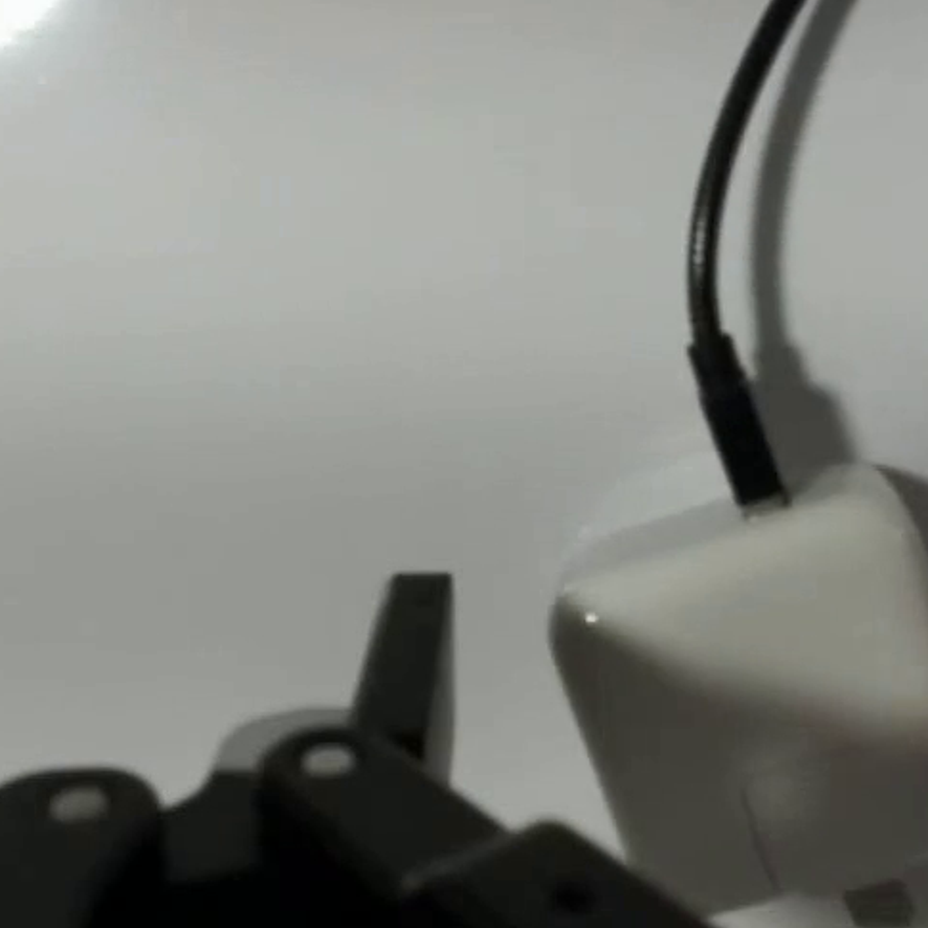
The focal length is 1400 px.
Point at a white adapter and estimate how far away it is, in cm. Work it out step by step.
Position in the image: (751, 626)
Endpoints: (710, 505), (832, 892)
Size in the image = sqrt((832 - 710)^2 + (892 - 505)^2) = 406 px
Physical size: about 5.0 cm
Depth = focal length * physical size / size in the image = 1400 * 5.0 / 406 = 17.2 cm
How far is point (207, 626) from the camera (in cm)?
20.0
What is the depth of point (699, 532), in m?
0.169
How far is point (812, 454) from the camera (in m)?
0.185
